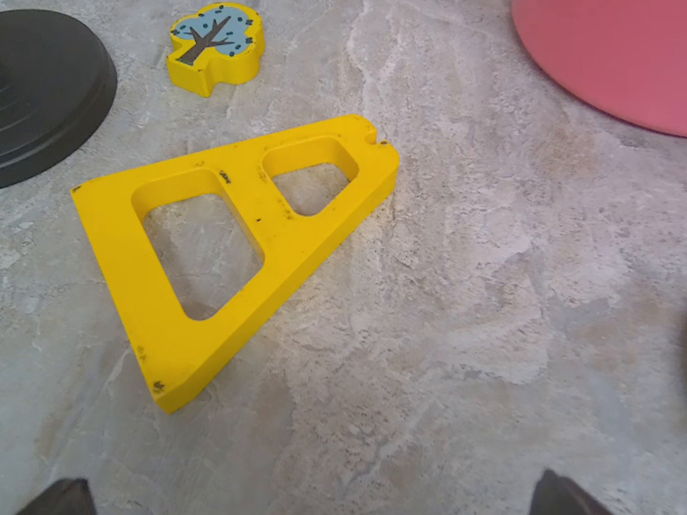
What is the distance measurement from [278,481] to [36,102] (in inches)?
7.62

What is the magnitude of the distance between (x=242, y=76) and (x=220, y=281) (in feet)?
0.355

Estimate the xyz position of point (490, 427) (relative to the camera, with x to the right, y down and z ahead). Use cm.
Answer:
(4.7, 5.1, 15.8)

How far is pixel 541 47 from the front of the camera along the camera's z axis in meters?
0.234

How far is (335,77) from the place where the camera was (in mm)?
237

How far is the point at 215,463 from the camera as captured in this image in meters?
0.152

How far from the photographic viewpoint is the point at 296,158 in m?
0.204

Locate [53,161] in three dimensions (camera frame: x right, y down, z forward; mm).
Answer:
(-135, -42, 210)

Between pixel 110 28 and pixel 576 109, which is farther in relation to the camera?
pixel 110 28

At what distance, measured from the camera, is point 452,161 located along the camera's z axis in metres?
0.211

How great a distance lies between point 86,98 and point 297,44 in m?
0.109

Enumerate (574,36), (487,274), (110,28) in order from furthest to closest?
(110,28) → (574,36) → (487,274)

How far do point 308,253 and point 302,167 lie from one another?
2.08 inches

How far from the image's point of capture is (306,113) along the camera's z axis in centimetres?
22.4

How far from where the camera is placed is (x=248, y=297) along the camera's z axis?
0.531 feet

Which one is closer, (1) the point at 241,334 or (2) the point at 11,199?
(1) the point at 241,334

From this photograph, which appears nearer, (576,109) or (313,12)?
(576,109)

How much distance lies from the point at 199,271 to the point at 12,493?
8.7 centimetres

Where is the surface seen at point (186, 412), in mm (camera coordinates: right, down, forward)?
(-53, 48, 158)

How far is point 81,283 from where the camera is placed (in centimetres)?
18.1

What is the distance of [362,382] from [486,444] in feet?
0.139

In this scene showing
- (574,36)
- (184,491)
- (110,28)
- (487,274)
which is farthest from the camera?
(110,28)

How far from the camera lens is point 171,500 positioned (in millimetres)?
146
